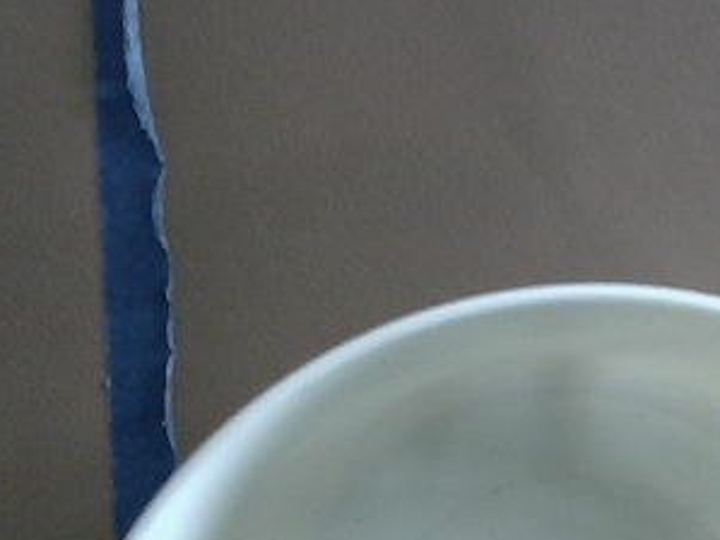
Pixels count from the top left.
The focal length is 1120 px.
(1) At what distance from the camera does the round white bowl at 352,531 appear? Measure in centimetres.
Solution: 16.1 centimeters
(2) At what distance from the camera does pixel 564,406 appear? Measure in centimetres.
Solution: 15.6 centimeters
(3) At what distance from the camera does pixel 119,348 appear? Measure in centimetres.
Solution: 17.1 centimeters
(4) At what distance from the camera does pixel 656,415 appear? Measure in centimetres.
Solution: 15.4 centimeters
